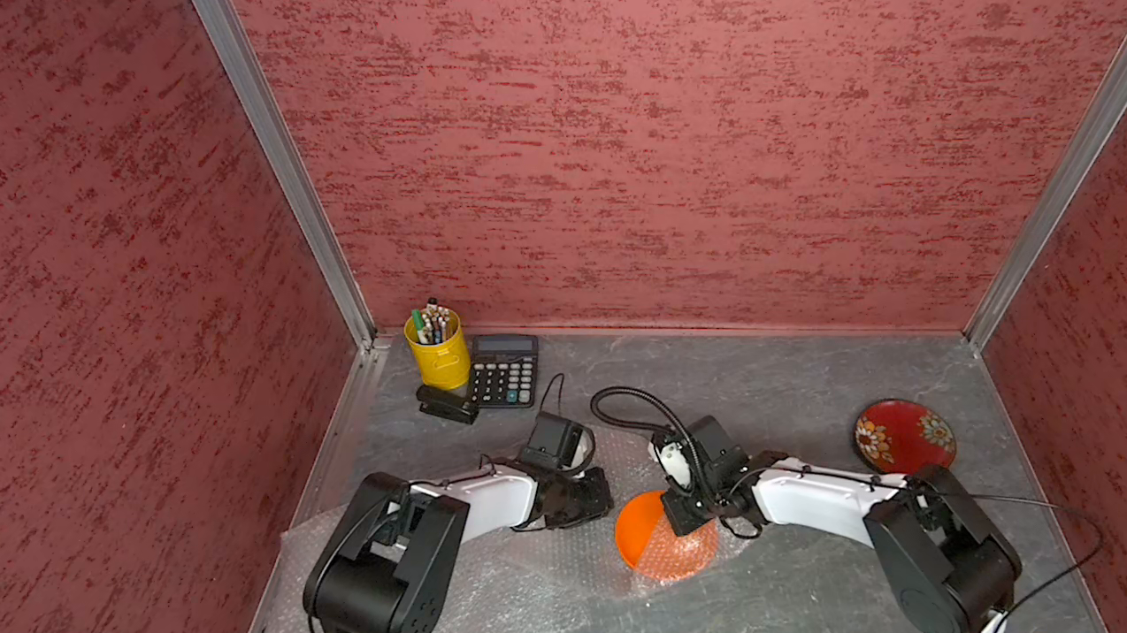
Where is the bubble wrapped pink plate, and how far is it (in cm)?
(531, 606), 88.9 cm
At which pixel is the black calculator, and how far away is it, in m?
(502, 370), 1.147 m
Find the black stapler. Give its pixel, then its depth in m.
(458, 404), 1.081 m
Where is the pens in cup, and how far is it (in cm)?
(432, 322), 100.9 cm
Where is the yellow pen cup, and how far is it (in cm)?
(443, 366), 108.3 cm
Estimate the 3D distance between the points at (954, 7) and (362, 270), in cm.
101.1
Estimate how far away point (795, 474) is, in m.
0.686
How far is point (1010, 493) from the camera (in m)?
1.020
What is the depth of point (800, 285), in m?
1.175
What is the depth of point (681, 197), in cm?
102.9
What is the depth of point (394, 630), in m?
0.488
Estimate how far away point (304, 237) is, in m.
1.063
